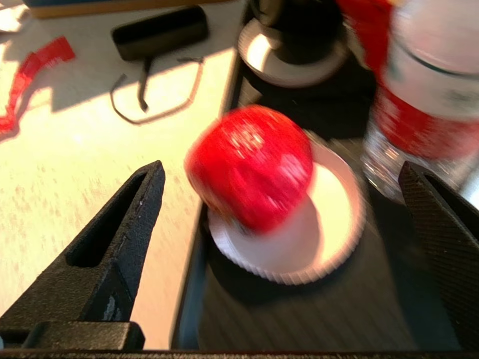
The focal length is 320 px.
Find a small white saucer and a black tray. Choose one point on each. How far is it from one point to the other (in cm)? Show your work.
Small white saucer: pixel (330, 249), depth ≈ 23.7 cm
Black tray: pixel (296, 309), depth ≈ 21.8 cm
Gap across the image ≈ 4.6 cm
Depth gap = 23.7 − 21.8 = 1.9 cm
Distance = √(gap across the image² + depth gap²) = √(4.6² + 1.9²) = 5.0 cm
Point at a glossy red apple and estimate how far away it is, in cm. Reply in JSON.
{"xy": [249, 166], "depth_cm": 19.7}
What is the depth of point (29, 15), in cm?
46.0
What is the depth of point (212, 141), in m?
0.21
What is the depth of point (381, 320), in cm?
21.0
